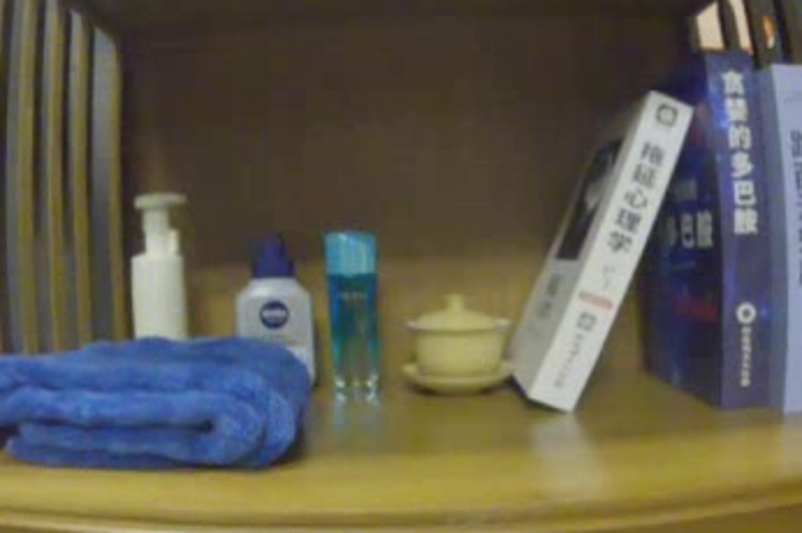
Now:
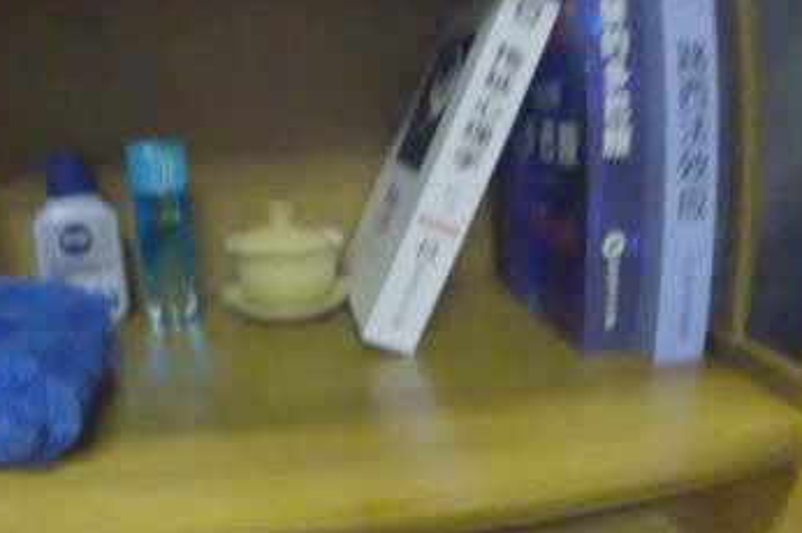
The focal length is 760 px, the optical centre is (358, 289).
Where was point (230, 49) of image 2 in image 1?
[413, 157]
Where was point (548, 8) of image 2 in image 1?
[682, 112]
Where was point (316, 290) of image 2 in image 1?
[484, 365]
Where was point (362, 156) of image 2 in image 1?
[526, 254]
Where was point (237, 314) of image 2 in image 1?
[413, 385]
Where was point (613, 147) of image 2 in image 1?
[742, 225]
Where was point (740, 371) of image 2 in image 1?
out of view
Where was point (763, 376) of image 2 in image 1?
out of view
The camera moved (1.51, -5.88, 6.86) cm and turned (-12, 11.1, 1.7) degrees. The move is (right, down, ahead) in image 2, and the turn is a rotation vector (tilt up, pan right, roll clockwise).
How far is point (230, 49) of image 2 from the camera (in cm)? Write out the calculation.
Same point in image 1: (413, 157)
Lens distortion: too large to triangulate
Depth by eye ~ 55.3 cm
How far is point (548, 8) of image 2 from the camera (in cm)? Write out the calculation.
Same point in image 1: (682, 112)
Lens distortion: too large to triangulate
Depth by eye ~ 40.5 cm
